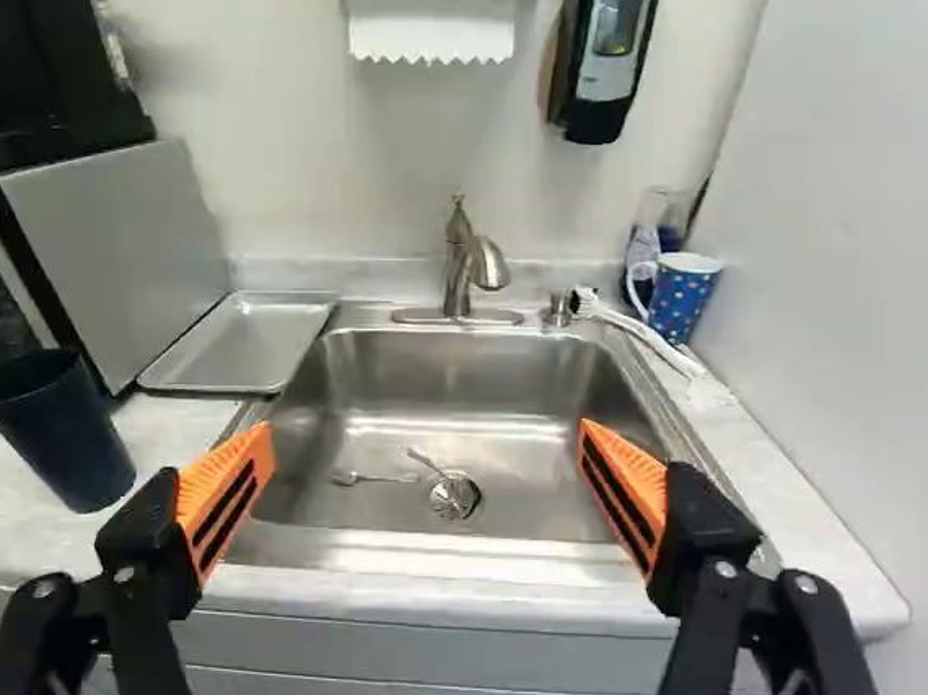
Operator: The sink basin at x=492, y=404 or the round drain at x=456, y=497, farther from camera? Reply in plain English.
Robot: The sink basin is more distant.
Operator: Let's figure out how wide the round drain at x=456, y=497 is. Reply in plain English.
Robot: Roughly 0.081 metres.
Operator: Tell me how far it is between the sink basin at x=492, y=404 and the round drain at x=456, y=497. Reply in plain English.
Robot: It comes to 0.199 metres.
